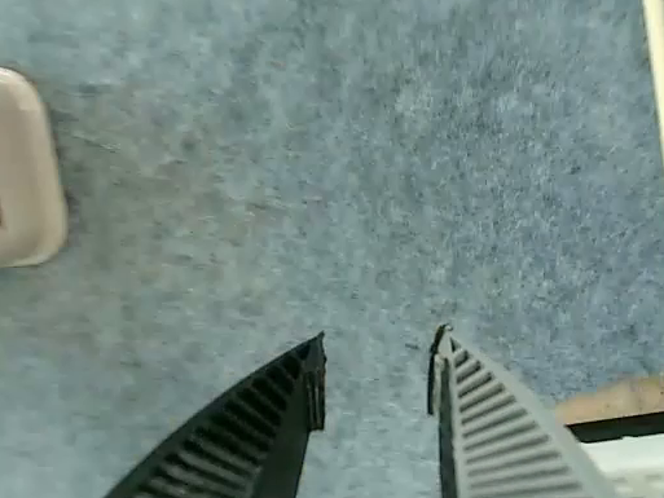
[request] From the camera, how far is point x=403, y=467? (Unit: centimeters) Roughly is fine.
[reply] 22
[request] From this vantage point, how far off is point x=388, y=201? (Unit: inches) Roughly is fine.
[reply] 8
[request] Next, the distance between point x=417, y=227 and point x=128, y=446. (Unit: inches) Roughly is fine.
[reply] 6
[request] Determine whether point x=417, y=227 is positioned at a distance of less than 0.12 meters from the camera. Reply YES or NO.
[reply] NO
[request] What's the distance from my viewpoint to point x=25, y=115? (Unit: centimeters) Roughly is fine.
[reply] 22
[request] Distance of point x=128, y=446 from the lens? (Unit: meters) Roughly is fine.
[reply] 0.23
